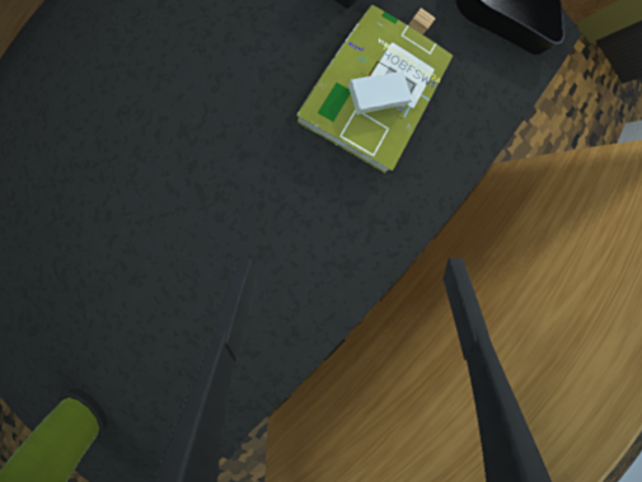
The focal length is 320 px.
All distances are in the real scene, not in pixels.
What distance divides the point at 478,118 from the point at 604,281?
0.360 meters

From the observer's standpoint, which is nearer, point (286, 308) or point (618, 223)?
point (286, 308)

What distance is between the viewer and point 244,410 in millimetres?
399

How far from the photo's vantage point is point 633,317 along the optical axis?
0.300 metres

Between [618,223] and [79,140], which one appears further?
[618,223]

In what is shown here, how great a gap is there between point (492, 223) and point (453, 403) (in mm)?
550

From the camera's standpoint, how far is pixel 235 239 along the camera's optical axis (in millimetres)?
373

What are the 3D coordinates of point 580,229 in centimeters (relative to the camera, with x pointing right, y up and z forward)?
(53.7, 1.6, 51.1)

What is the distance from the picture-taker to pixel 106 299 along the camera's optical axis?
0.364 m

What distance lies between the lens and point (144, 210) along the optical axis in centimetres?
35.7

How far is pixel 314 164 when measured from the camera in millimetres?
371

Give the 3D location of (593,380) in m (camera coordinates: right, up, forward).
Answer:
(0.377, -0.210, 0.306)

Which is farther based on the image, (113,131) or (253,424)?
(253,424)

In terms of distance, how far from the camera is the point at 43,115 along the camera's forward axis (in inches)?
12.71

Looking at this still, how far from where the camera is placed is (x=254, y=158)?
364 millimetres

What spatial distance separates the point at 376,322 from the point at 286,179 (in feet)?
2.522

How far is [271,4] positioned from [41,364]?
2.134 ft
